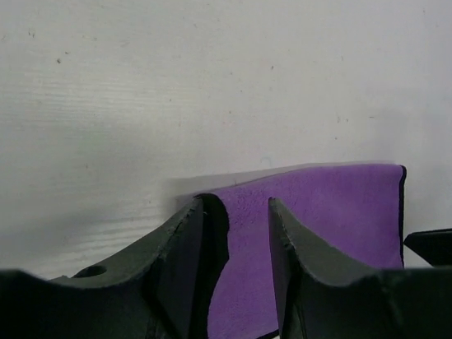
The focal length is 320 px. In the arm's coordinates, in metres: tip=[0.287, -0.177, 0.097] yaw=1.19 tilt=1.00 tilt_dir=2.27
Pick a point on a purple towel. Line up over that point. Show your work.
Purple towel: at (350, 204)
Where the gripper would land: (162, 183)
Error right in the image ≈ 0.204 m
Error up in the image ≈ -0.034 m
Image right, in the arm's axes = (cos(yaw), sin(yaw)) = (cos(1.19), sin(1.19)) = (0.372, 0.928)
Image up, in the arm's axes = (-sin(yaw), cos(yaw)) = (-0.928, 0.372)
Move = error right × image right + error up × image up = 0.204 × (0.372, 0.928) + (-0.034) × (-0.928, 0.372) = (0.107, 0.177) m
Target = tip + move = (0.287, -0.177) + (0.107, 0.177) = (0.394, 0.000) m
Distance to move = √(0.107² + 0.177²) = 0.207 m
Lined up to begin with (within 0.02 m)? 0.207 ≥ 0.02, so no
